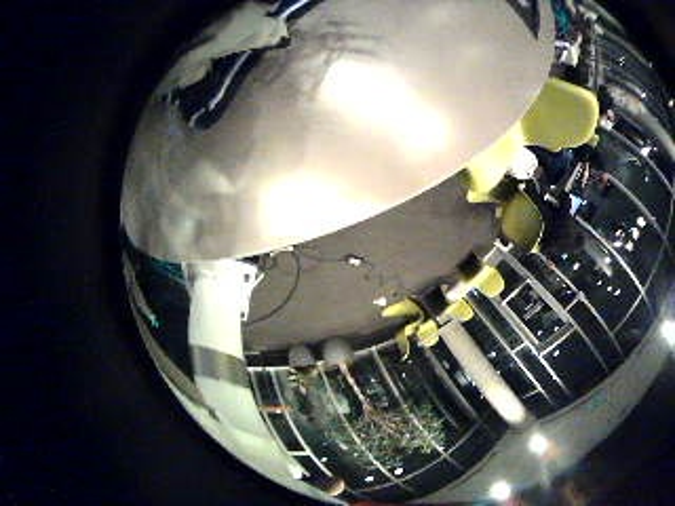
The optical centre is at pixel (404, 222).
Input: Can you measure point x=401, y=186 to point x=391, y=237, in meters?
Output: About 1.200 meters
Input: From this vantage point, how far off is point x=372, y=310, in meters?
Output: About 2.079 meters
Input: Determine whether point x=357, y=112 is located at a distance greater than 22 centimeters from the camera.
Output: Nope
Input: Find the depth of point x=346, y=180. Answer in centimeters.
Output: About 12.4 centimeters
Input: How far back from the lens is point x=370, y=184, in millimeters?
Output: About 137 millimeters
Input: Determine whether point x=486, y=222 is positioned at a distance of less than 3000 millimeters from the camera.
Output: Yep
